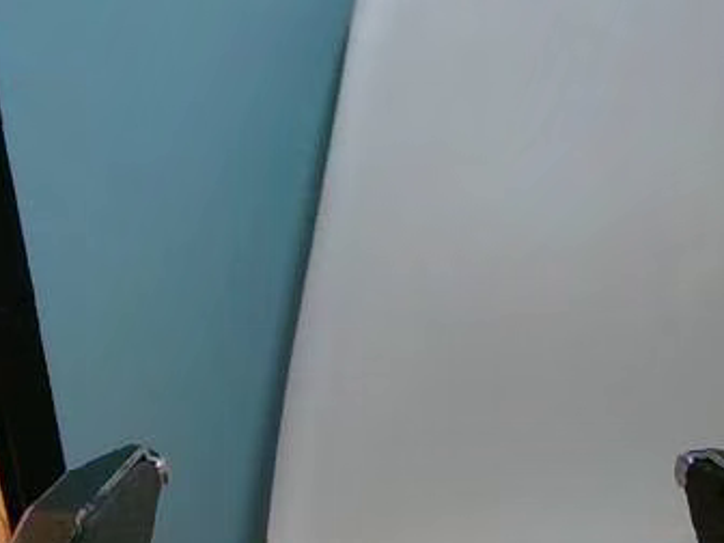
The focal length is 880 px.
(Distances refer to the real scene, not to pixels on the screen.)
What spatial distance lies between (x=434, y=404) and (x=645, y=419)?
0.127m

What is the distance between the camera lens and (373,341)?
1.342ft

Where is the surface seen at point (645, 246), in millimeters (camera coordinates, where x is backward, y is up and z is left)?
(-460, 12, -147)

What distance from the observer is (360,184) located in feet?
1.316

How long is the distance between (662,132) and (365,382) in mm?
201

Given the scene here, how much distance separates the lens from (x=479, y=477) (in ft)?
1.433

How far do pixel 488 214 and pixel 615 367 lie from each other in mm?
111

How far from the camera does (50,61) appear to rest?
38.3 centimetres

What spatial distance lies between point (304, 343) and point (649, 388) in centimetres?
19.5

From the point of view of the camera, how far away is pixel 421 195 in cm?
41.3

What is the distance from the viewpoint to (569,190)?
443 mm

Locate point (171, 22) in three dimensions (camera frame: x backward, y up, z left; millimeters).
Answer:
(-398, 108, 83)

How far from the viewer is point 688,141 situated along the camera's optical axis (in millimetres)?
462

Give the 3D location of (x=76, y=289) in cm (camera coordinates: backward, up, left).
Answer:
(-41.6, -0.9, 13.4)

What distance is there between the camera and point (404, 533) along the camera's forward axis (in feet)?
1.381

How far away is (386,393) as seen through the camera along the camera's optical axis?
0.414m

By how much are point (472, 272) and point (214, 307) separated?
13.0 centimetres

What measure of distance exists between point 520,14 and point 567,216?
9.9cm
